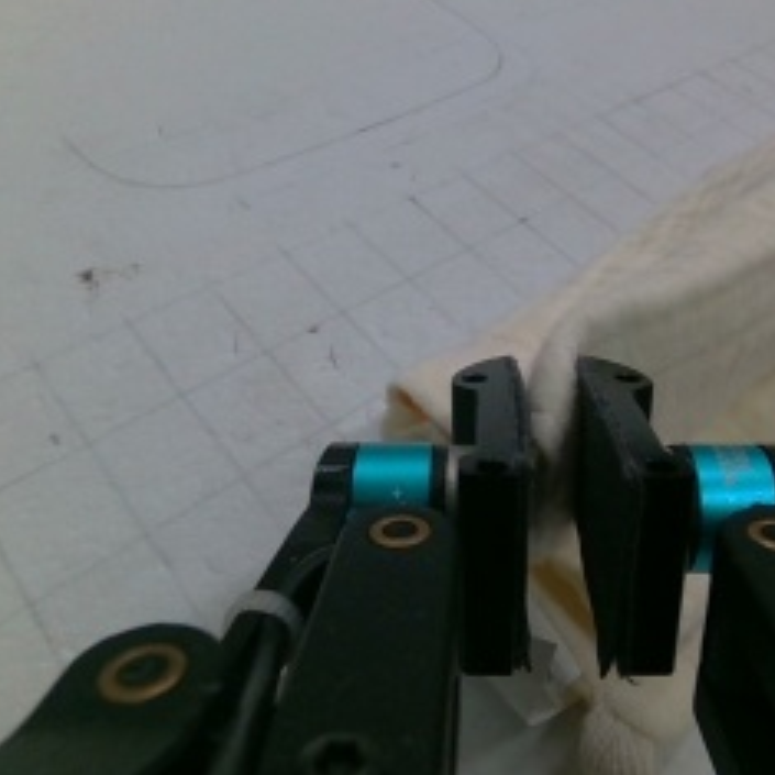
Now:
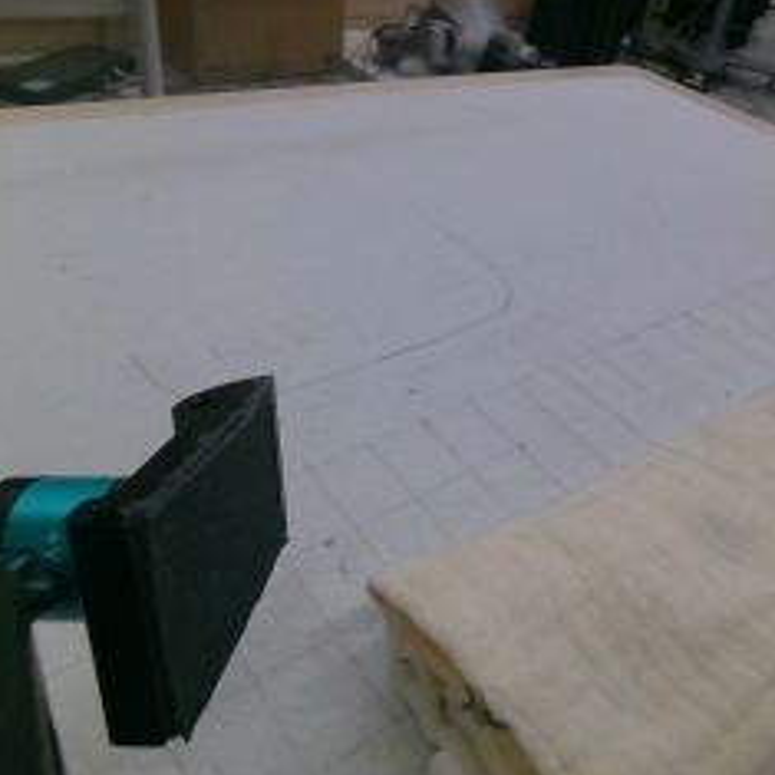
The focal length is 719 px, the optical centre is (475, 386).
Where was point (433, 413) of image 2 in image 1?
[421, 189]
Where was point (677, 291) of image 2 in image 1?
[691, 49]
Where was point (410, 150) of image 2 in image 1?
out of view
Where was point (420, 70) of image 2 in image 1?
out of view
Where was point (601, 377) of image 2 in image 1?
[609, 144]
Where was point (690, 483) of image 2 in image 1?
[720, 240]
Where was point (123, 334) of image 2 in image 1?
[51, 116]
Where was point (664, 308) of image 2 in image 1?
[677, 67]
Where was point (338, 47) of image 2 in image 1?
out of view
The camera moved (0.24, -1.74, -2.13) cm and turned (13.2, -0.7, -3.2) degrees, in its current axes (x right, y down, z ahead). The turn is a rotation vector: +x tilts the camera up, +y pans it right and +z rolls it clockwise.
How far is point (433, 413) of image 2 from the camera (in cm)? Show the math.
Same point in image 1: (421, 189)
Lens distortion: small
Without the rotation = (421, 189) rotated by (-13.2, 0.7, 3.2) degrees = (438, 357)
Disparity in y = 357 - 413 = -56 px
Pixels from centre = 357 - 386 = -29 px
Depth = (focal length × move down - pixels from centre × move ahead) / disparity = (719 × (-1.74) - (-29) × (-2.13)) / (-56) = (-1251.06 - 61.77) / (-56) = -1312.83 / (-56) = 23.4 cm
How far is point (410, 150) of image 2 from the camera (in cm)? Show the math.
Same point in image 1: out of view, so can't triangulate
Estimated depth ≈ 39.1 cm
